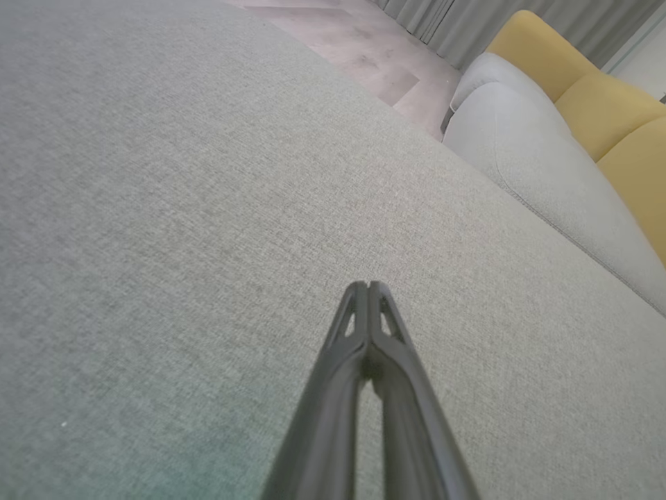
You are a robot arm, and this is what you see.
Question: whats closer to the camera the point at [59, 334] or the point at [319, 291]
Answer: The point at [59, 334].

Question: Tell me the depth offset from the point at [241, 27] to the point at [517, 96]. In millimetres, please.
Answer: About 829 millimeters.

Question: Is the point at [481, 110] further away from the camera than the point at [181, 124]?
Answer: Yes.

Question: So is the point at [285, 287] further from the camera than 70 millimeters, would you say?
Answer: Yes.

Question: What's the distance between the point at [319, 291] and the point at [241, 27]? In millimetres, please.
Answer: About 296 millimeters.

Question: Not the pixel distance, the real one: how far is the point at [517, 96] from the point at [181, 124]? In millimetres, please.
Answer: About 1308 millimeters.

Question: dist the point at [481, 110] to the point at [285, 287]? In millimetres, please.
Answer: About 1072 millimeters.

